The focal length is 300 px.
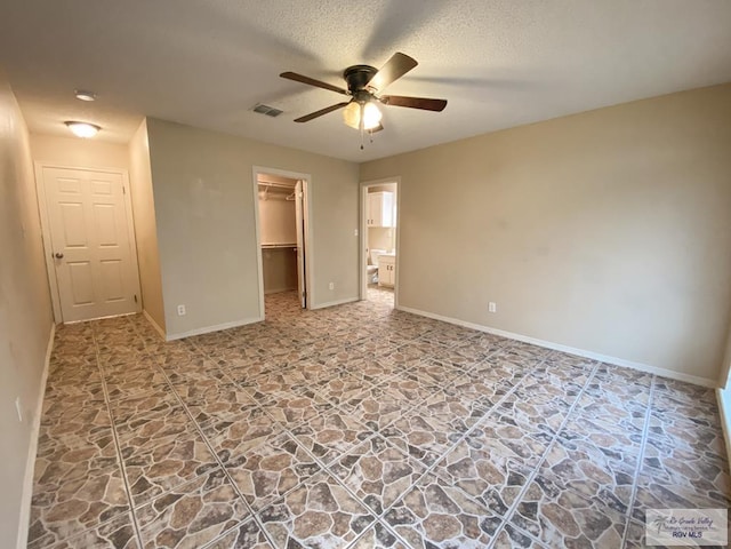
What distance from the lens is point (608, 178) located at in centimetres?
292

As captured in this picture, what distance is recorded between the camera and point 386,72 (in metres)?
1.87

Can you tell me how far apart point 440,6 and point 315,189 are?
11.2ft

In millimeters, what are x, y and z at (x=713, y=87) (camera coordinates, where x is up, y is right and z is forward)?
(1511, 2813, 2426)

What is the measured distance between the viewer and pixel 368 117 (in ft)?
7.66

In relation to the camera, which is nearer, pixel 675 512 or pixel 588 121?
pixel 675 512

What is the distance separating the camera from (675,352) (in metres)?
2.74

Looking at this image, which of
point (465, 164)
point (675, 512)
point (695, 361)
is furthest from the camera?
point (465, 164)

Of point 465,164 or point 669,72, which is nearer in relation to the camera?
point 669,72

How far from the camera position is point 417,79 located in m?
2.40

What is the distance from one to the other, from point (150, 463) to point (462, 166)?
4.24 meters

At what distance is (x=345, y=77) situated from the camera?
7.51 ft

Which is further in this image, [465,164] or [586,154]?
[465,164]

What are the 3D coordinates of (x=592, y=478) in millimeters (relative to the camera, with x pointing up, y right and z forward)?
(-1137, 1265, 1673)

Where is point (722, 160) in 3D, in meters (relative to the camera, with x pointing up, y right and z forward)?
(0.92, 2.90, 2.43)

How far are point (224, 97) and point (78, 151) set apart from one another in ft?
9.85

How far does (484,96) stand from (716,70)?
1.59 m

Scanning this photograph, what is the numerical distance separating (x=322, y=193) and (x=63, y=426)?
12.9ft

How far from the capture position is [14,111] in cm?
267

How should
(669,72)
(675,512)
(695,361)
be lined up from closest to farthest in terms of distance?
(675,512), (669,72), (695,361)

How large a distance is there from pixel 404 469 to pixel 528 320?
8.59ft

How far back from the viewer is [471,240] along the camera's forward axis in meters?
4.02

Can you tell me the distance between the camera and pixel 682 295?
105 inches
